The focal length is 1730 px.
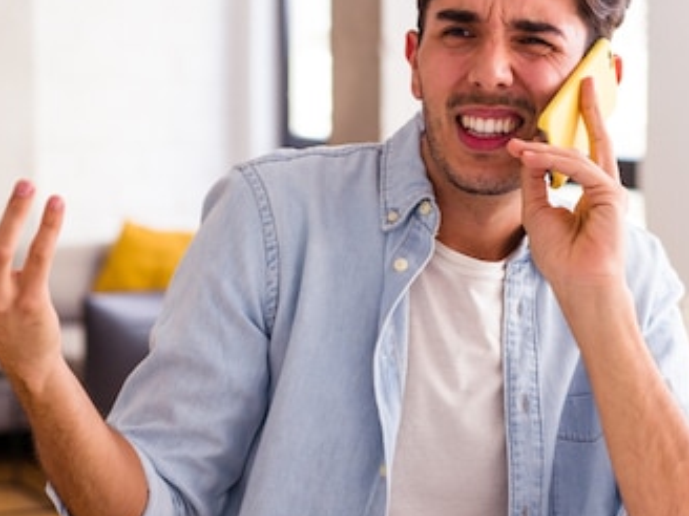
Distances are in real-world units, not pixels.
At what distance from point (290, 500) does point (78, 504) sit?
0.77ft

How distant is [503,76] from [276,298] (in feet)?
1.03

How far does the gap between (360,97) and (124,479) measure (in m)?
2.48

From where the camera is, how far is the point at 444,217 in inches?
70.9

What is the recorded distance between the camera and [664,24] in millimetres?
5202

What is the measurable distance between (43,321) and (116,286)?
530 centimetres

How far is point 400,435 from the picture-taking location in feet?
5.67

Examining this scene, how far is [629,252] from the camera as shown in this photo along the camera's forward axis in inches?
70.4

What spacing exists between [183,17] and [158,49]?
18 centimetres

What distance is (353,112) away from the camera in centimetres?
402

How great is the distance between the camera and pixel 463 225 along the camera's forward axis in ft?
5.89

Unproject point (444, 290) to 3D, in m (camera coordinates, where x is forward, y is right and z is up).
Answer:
(1.78, 0.10, -0.03)

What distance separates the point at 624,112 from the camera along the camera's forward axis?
568 cm

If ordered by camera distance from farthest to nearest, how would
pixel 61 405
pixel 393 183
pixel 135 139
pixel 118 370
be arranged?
pixel 135 139 → pixel 118 370 → pixel 393 183 → pixel 61 405

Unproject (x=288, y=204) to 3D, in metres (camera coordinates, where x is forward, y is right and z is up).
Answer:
(1.75, -0.06, 0.05)

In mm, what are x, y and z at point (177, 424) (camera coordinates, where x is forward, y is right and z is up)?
(1680, -162, -162)

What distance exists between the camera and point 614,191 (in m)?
1.62

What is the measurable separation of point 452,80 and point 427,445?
0.37 metres

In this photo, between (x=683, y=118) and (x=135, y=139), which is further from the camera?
(x=135, y=139)

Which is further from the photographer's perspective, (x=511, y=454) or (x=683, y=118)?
(x=683, y=118)

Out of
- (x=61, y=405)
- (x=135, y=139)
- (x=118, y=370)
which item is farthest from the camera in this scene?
(x=135, y=139)

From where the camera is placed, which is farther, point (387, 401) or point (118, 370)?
point (118, 370)

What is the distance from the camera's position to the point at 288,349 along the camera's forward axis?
5.63 feet
